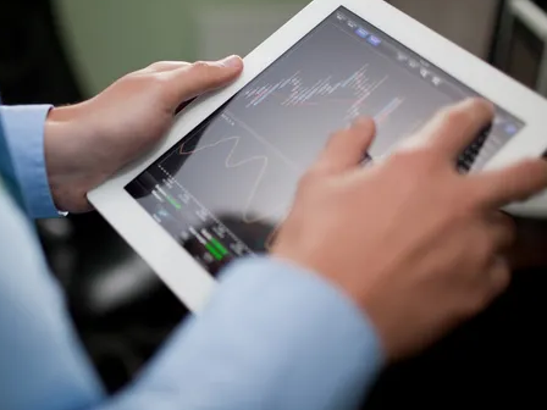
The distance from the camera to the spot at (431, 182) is 54.5 cm.
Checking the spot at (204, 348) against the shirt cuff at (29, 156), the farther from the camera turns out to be the shirt cuff at (29, 156).
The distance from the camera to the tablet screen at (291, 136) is 66.4 cm.
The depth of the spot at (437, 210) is 54.1 cm.
